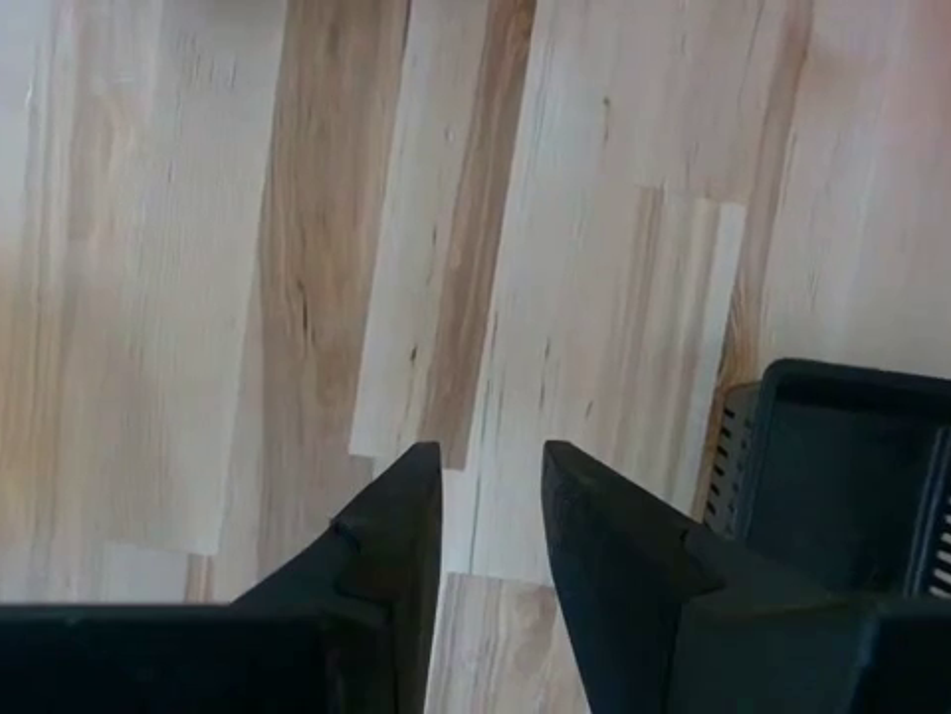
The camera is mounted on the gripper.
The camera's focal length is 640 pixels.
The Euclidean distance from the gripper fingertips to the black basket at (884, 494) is 208 mm.
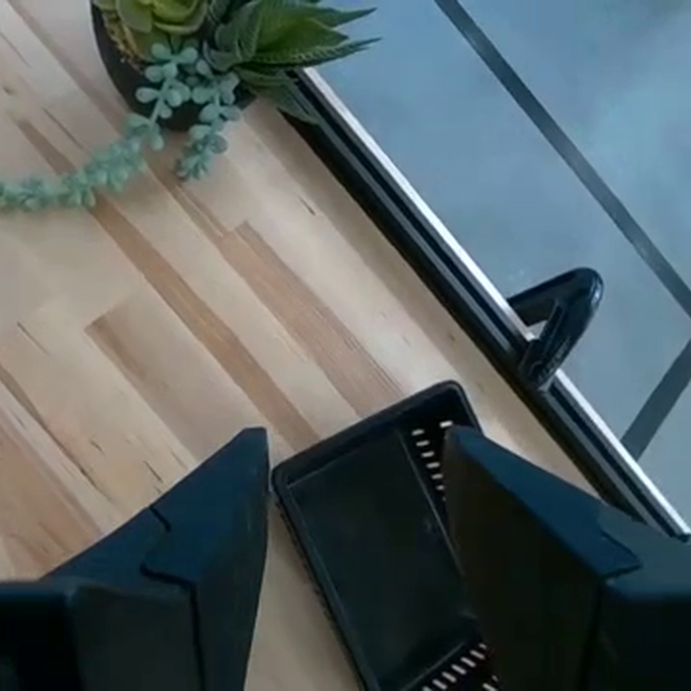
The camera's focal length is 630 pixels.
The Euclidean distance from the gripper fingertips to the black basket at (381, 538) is 266 mm.
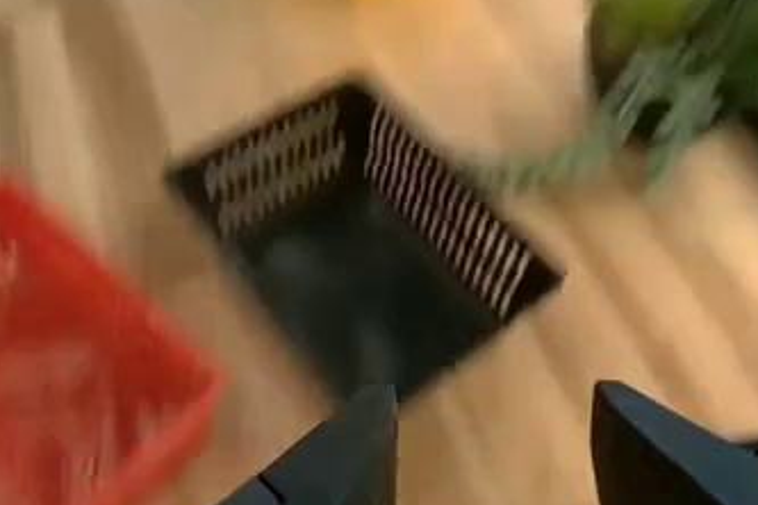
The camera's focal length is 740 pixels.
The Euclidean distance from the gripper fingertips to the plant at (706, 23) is 326 mm.
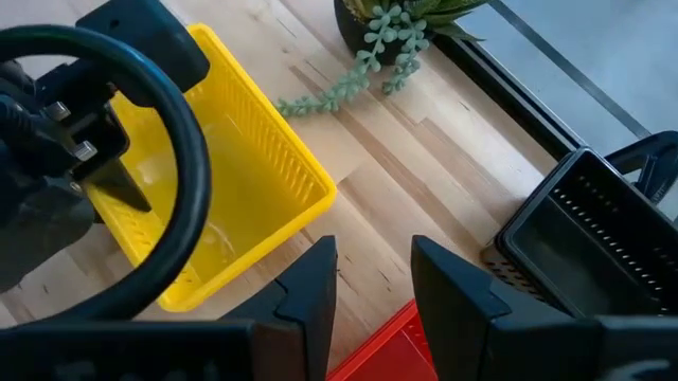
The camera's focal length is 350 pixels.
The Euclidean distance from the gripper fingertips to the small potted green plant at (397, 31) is 227 mm.
